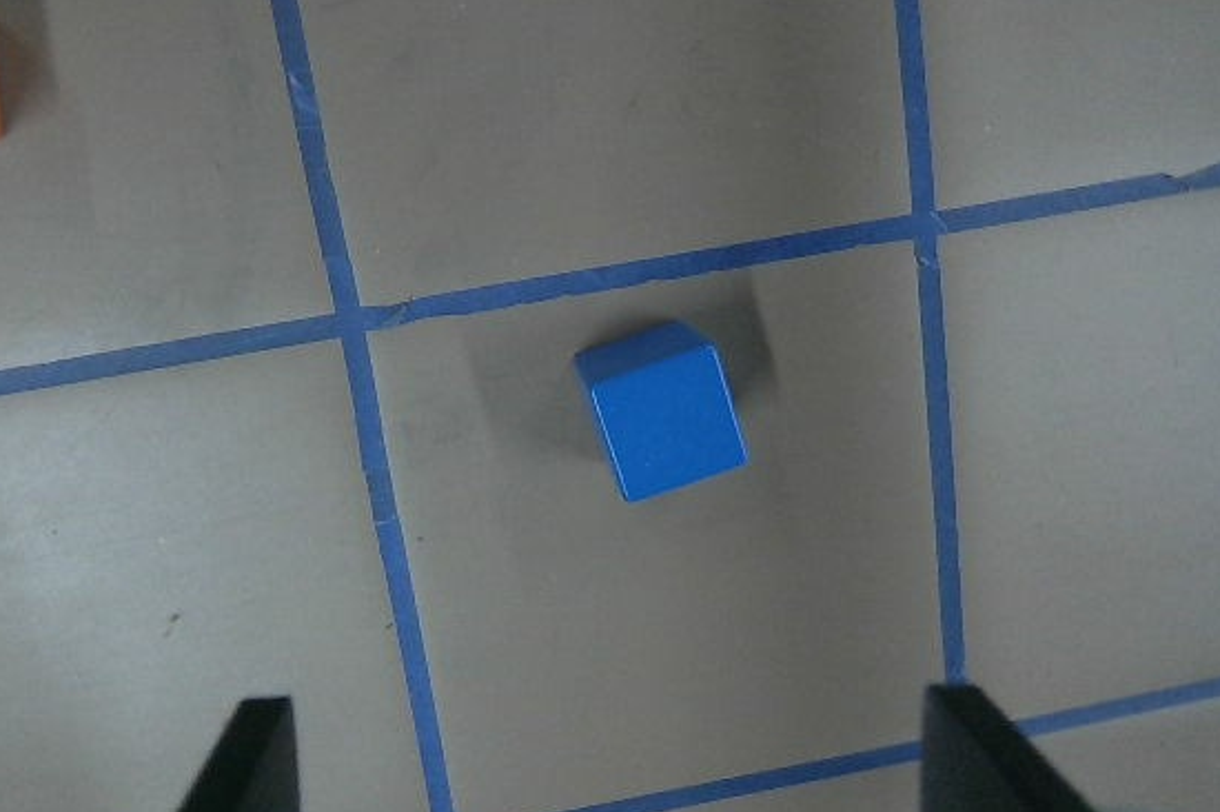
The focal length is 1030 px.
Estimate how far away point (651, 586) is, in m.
0.44
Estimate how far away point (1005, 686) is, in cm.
46.9
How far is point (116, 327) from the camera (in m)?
0.40
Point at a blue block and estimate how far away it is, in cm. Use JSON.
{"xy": [666, 420], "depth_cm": 37.6}
